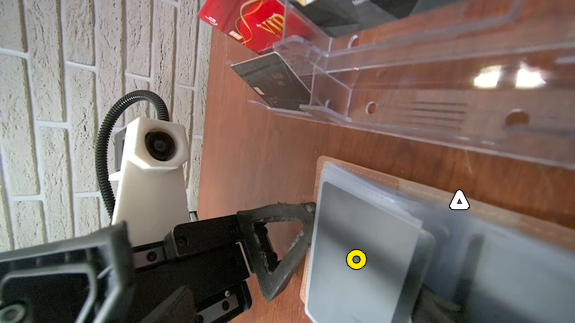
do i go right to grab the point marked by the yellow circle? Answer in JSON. {"estimate": true}
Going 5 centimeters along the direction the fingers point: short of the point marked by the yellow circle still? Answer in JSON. {"estimate": false}
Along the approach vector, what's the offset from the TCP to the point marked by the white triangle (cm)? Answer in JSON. {"estimate_cm": 1.2}
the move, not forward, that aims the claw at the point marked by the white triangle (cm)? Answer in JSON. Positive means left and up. {"left_cm": -6.5, "up_cm": 3.8}
